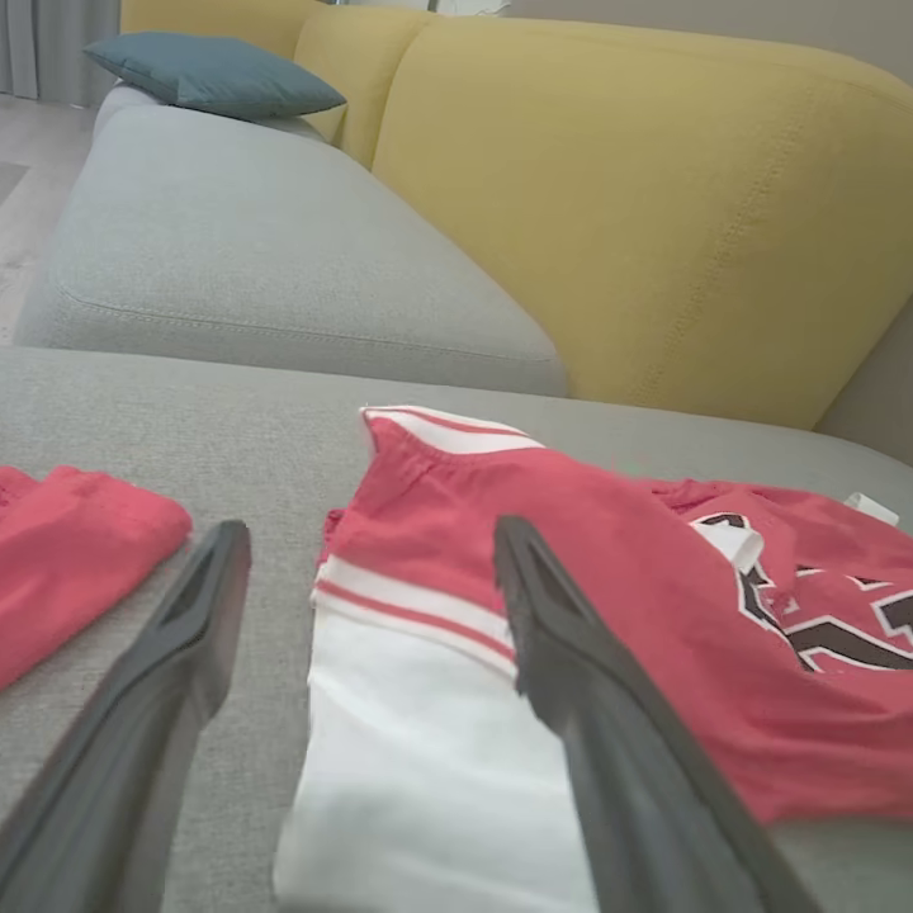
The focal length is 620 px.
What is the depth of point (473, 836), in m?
0.177
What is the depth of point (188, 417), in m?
0.325
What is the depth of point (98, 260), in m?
0.559
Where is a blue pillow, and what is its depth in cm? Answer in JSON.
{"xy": [207, 74], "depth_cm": 138.8}
